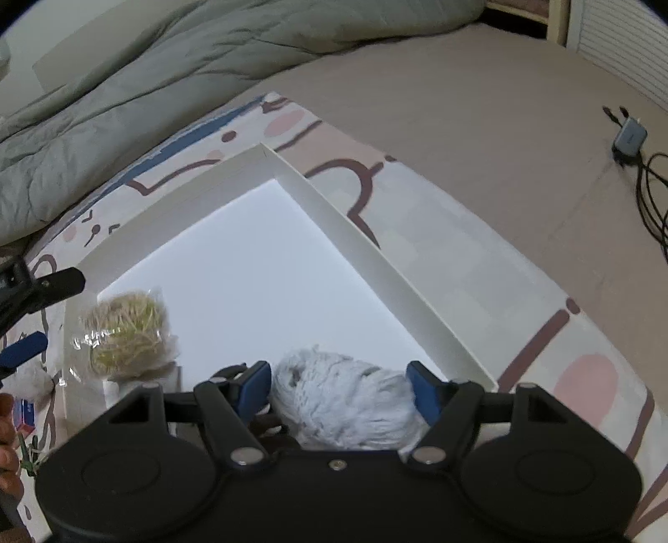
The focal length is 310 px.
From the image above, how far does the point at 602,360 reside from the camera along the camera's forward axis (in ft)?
0.510

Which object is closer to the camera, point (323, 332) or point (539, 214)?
point (323, 332)

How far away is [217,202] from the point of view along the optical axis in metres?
0.320

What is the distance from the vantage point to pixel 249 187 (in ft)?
1.081

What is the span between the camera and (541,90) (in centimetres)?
41.2

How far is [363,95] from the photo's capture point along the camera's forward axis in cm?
44.8

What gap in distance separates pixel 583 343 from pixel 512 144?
0.283m

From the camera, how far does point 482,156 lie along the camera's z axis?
12.64 inches

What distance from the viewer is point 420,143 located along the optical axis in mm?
349

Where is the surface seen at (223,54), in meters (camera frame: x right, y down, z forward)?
(-0.249, -0.504, 0.489)

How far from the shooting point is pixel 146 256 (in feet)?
1.010

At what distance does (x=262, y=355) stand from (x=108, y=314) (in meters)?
0.162

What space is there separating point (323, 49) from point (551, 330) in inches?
29.71

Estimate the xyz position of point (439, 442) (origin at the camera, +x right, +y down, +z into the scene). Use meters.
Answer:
(0.022, 0.033, 0.060)

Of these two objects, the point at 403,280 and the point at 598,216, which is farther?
the point at 598,216

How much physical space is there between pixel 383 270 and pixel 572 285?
0.576ft

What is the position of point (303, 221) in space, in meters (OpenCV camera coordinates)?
(-0.036, -0.067, 0.292)

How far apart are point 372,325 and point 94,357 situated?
0.801 feet

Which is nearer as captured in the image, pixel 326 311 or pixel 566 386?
pixel 566 386

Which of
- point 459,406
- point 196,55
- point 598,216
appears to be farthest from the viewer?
point 196,55

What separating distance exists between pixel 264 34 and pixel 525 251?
676 mm

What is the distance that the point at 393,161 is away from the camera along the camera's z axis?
0.928 ft

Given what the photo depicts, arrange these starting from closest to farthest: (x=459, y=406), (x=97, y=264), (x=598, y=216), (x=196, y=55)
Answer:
1. (x=459, y=406)
2. (x=598, y=216)
3. (x=97, y=264)
4. (x=196, y=55)
